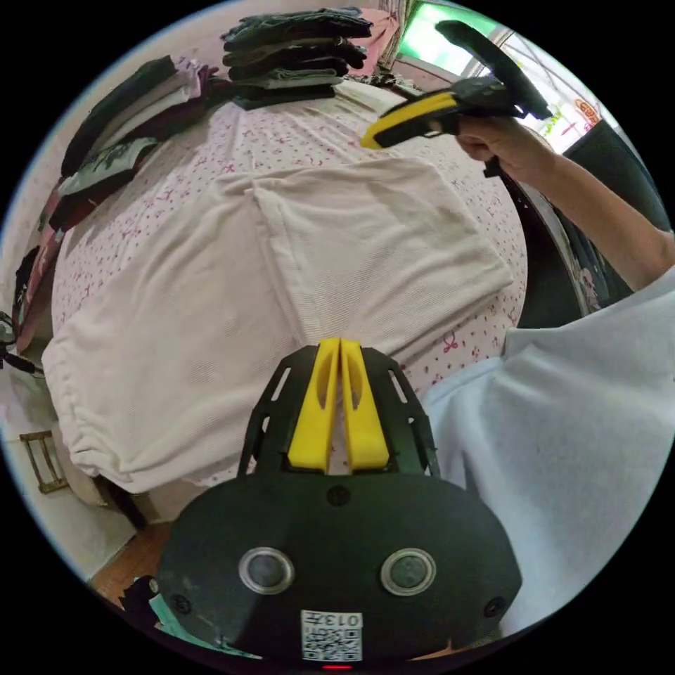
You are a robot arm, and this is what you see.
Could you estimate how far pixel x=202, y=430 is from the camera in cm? ~12.7 centimetres
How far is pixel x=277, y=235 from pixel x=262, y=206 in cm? ~4.2 centimetres
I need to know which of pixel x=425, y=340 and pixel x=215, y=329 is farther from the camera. Pixel x=425, y=340
